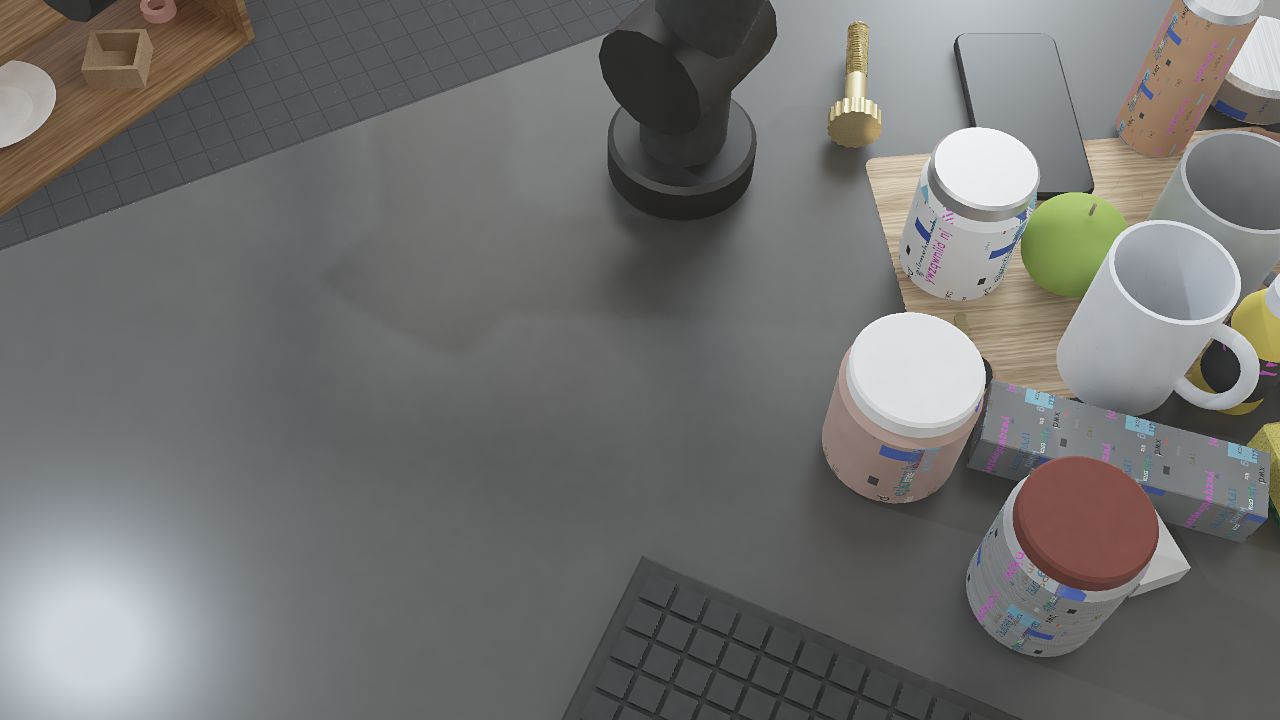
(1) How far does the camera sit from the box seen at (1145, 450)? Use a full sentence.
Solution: The camera is separated from the box seen at (1145, 450) by 75.8 cm.
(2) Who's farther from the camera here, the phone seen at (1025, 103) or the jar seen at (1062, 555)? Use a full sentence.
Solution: Between the phone seen at (1025, 103) and the jar seen at (1062, 555), the more distant from the lens is the phone.
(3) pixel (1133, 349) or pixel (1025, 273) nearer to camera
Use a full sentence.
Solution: Looking at pixel (1133, 349) and pixel (1025, 273), the camera sits closer to pixel (1133, 349).
